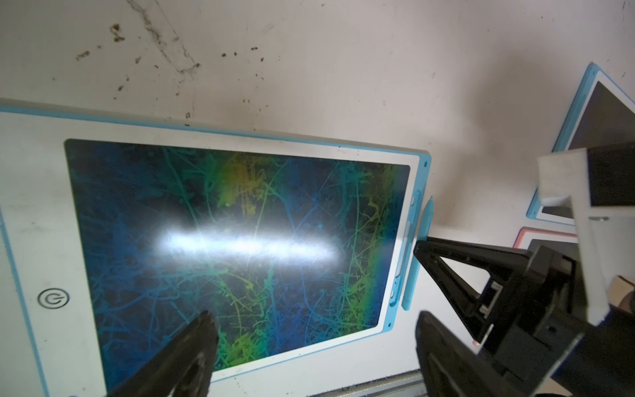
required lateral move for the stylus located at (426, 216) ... right
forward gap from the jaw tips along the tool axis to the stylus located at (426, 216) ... 13 centimeters
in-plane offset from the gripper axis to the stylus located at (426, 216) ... right: 11 centimeters / down: 3 centimeters
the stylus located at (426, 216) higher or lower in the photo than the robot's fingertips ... higher
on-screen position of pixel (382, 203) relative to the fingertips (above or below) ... above
